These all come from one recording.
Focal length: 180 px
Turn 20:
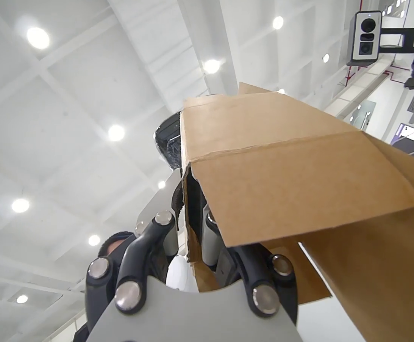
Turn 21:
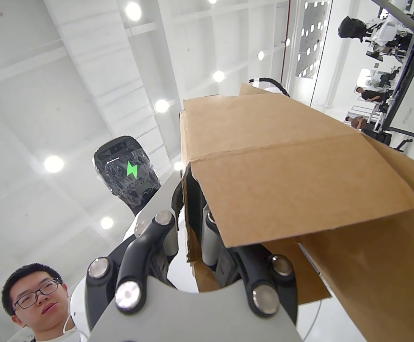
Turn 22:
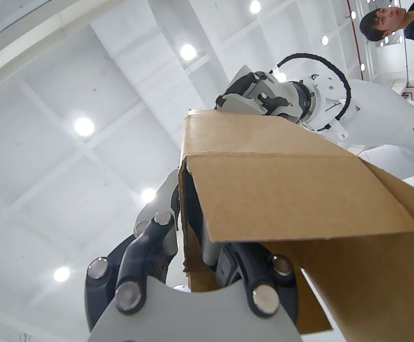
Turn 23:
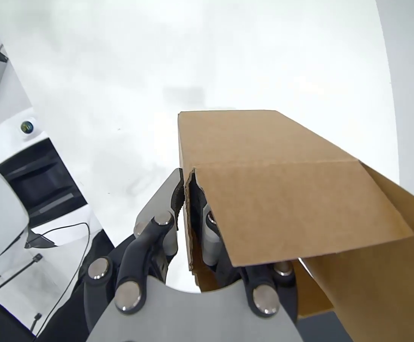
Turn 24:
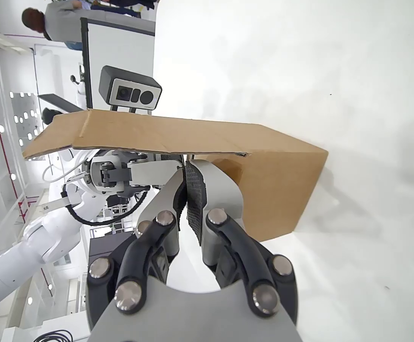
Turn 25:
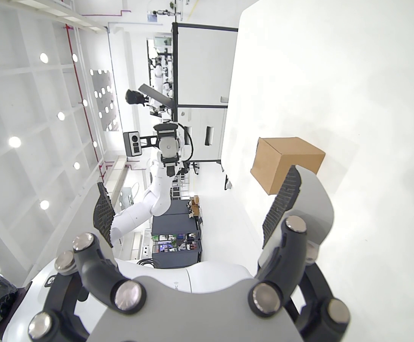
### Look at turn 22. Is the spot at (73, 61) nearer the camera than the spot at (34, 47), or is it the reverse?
That would be the spot at (34, 47).

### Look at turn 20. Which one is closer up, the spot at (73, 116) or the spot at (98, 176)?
That would be the spot at (73, 116).

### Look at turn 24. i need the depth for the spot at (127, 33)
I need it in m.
Maybe 0.72 m.

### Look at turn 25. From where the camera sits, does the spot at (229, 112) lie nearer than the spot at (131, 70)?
Yes

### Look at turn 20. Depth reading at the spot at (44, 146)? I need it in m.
The depth is 3.39 m.

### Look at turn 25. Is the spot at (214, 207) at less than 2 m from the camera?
No

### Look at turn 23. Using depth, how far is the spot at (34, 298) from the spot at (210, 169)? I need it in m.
approx 2.02 m

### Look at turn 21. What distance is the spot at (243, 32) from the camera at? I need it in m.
About 5.50 m.

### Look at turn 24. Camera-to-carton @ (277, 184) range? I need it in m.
Close to 0.13 m.

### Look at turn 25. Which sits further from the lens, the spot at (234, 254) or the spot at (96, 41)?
It's the spot at (96, 41).

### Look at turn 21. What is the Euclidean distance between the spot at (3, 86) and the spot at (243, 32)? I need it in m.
They're about 5.95 m apart.

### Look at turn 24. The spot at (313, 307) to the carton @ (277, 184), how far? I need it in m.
0.12 m or so.

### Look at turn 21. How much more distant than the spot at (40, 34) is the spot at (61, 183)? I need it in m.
The gap is 0.78 m.

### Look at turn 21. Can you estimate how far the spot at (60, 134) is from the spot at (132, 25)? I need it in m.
Roughly 2.43 m.

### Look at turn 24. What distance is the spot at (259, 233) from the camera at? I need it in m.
I'd estimate 0.15 m.

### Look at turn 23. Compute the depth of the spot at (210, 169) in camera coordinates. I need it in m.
0.09 m.

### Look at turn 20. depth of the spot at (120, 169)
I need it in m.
Looks like 4.41 m.

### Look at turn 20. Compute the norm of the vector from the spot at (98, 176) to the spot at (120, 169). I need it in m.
Roughly 0.52 m in a straight line.

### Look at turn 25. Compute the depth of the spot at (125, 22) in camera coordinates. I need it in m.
Around 5.57 m.

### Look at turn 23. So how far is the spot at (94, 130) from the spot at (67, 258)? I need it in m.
Looks like 1.34 m.

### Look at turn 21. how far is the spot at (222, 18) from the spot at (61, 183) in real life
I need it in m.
About 5.49 m apart.

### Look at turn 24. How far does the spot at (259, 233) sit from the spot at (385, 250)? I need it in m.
About 0.08 m apart.

